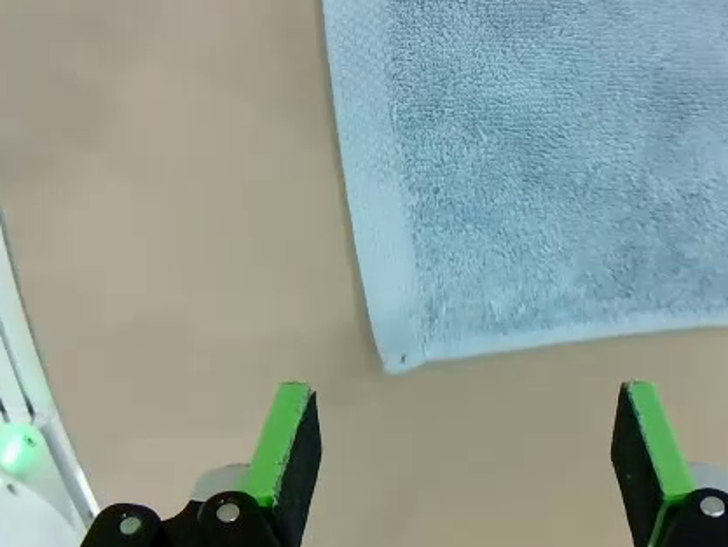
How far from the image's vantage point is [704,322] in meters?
0.214

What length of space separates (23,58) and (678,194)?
9.20 inches

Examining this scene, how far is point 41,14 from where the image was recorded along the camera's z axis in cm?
18.6

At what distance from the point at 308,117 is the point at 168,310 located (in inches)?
3.47

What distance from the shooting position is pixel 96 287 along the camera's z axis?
0.224 meters

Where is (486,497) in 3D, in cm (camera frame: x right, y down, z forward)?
(5.0, 9.5, 25.2)

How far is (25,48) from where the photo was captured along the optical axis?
0.625 feet

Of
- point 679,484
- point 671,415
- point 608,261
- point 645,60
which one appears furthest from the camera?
point 671,415

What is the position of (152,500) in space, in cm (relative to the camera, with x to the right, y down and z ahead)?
(-9.8, 10.3, 26.5)

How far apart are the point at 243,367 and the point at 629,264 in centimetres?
14.5

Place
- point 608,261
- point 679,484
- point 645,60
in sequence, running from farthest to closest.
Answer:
point 608,261
point 645,60
point 679,484

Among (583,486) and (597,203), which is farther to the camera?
(583,486)

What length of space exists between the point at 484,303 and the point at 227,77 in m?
0.115

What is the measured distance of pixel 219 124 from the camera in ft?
0.649

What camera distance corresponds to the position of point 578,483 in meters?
0.247

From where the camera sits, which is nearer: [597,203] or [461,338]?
[597,203]

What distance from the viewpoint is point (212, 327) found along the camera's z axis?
227mm

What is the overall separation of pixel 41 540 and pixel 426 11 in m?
0.478

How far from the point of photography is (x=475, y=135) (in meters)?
0.194

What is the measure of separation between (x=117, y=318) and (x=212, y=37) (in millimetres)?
110

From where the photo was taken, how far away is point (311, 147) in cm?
19.9

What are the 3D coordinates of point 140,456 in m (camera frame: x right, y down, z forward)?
(-0.098, 0.079, 0.255)
